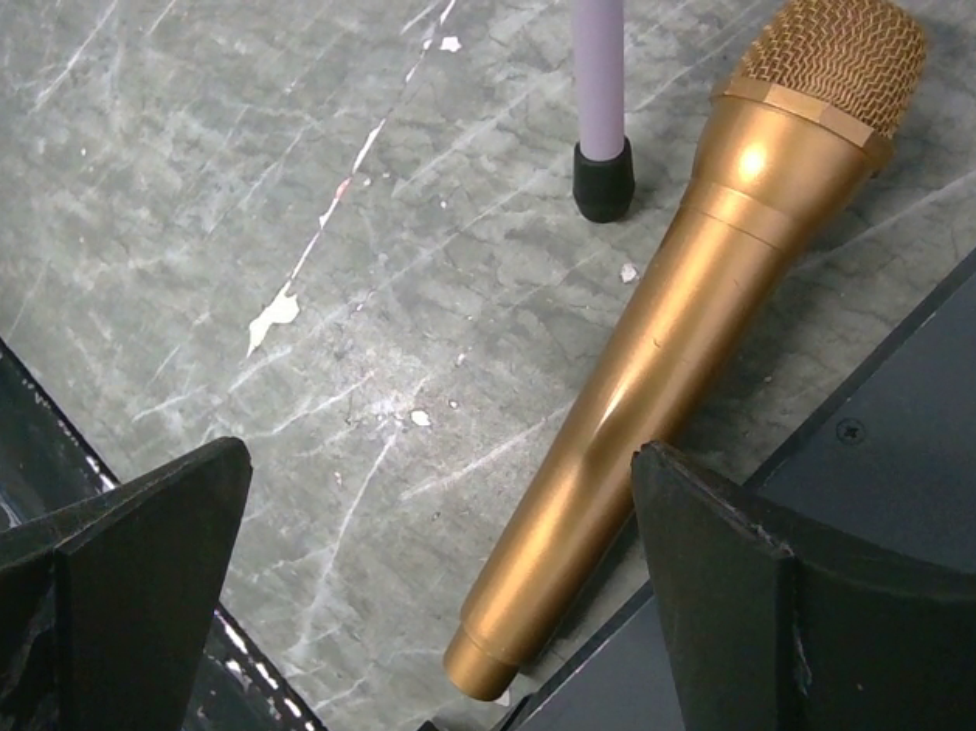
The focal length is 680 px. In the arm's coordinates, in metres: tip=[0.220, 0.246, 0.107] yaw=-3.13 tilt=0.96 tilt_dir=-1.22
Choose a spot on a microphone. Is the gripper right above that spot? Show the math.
Microphone: pixel (812, 101)
Going straight down, the gripper lands at: (549, 430)
Gap right in the image ≈ 0.076 m
Gap up in the image ≈ 0.083 m
Image right, in the arm's axes = (cos(yaw), sin(yaw)) = (cos(-3.13), sin(-3.13)) = (-1.000, -0.012)
Image up, in the arm's axes = (-sin(yaw), cos(yaw)) = (0.012, -1.000)
Move = gap right × image right + gap up × image up = 0.076 × (-1.000, -0.012) + 0.083 × (0.012, -1.000) = (-0.075, -0.084) m
Goal = tip + move = (0.220, 0.246) + (-0.075, -0.084) = (0.145, 0.162) m
Distance to move = √((-0.075)² + (-0.084)²) = 0.113 m
Lined up (within 0.02 m)? 0.113 ≥ 0.02, so no
